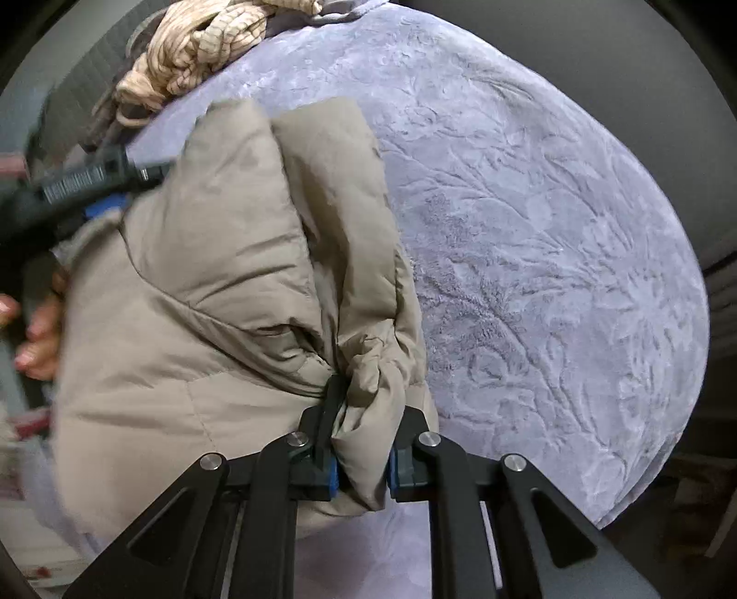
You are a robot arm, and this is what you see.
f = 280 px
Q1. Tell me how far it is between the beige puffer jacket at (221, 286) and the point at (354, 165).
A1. Approx. 8.6 cm.

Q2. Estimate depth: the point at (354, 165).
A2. Approx. 12.4 cm.

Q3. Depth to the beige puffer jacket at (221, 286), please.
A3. Approx. 12.2 cm.

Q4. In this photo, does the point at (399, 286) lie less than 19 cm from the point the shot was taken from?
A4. Yes.

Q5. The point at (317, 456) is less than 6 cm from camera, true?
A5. No.

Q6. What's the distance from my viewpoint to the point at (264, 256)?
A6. Approx. 12.2 cm.

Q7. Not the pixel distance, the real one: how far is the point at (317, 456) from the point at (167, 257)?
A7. Approx. 12.9 cm.

